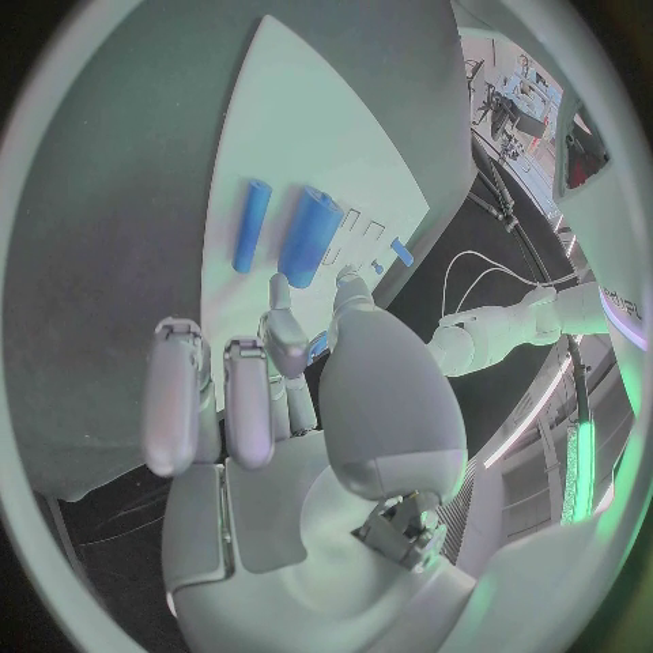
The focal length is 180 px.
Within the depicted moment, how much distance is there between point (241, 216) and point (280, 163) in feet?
0.121

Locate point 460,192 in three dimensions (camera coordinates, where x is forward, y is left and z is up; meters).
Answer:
(0.401, -0.426, 0.323)

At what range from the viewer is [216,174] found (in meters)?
0.077

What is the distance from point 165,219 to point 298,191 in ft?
0.290

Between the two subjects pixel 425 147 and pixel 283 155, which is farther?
pixel 425 147

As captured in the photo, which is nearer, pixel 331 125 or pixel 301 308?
pixel 331 125

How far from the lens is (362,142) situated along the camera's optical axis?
0.118m

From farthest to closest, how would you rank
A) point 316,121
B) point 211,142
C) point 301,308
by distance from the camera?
point 301,308 → point 316,121 → point 211,142

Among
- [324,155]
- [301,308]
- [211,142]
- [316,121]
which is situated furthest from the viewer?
[301,308]

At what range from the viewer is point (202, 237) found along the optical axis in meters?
0.098

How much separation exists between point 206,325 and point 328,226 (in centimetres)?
12.3

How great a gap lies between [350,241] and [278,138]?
4.59 inches

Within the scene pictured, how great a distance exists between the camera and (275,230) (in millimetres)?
130

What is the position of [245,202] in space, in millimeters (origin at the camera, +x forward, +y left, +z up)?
(94, 44, 59)

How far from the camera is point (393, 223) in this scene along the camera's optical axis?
0.252 meters

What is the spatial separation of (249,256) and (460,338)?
415 mm

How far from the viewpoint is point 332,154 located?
112mm

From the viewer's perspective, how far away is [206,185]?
0.079 m

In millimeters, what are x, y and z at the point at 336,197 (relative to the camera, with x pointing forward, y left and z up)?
(146, -15, 90)

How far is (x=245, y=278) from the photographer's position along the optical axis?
5.63 inches

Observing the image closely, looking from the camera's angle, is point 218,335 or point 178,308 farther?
point 218,335

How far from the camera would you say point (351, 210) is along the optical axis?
15.5 centimetres

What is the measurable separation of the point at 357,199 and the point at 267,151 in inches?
4.14
